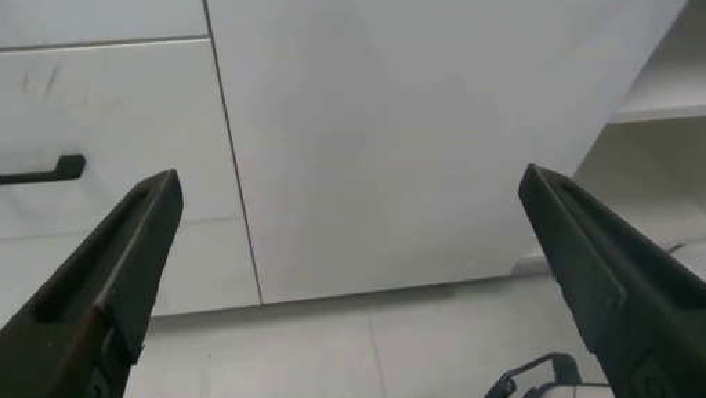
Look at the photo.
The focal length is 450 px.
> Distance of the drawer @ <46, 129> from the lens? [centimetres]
36.3 cm
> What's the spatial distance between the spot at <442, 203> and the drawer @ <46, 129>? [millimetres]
418 mm
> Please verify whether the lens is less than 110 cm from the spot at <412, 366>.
yes
